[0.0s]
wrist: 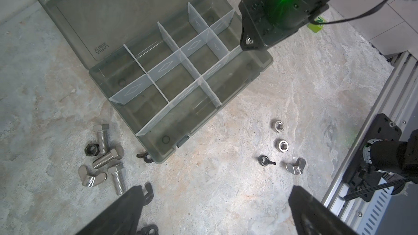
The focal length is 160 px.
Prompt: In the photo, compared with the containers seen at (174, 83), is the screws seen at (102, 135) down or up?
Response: Down

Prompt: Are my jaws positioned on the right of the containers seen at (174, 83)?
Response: Yes

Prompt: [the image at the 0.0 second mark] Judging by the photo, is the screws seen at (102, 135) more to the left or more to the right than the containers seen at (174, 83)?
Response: Left

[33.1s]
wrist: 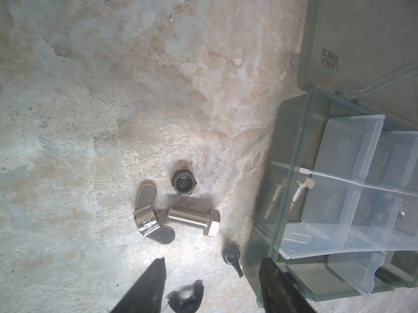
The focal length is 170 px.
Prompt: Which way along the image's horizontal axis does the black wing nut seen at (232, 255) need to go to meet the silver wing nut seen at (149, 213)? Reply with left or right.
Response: Left

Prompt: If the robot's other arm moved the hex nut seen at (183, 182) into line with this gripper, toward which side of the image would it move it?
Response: Right

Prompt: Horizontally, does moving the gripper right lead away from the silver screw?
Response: Yes

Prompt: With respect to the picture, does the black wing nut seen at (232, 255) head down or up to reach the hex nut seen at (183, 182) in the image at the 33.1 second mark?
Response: Up

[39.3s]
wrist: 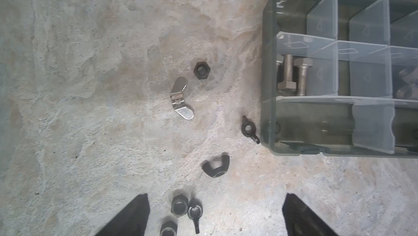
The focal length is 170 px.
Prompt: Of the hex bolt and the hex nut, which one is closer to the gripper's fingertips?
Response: The hex nut

